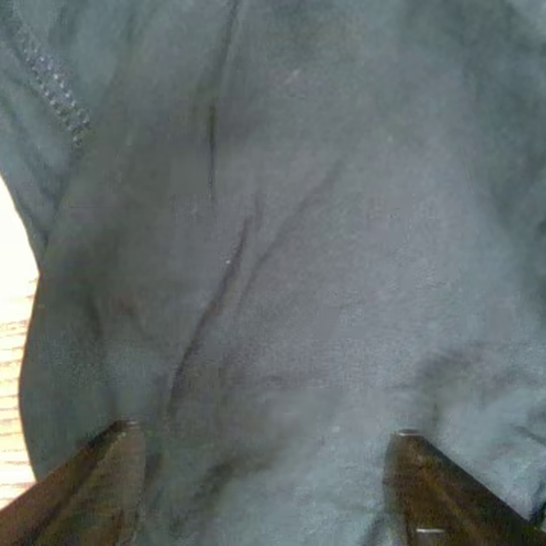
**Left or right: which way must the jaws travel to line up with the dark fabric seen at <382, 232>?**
Right.

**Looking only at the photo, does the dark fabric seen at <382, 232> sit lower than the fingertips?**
No.

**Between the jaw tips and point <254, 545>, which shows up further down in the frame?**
In the frame, point <254, 545> appears further down.

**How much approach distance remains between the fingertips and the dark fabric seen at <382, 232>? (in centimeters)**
About 10.6 centimeters along the axis.

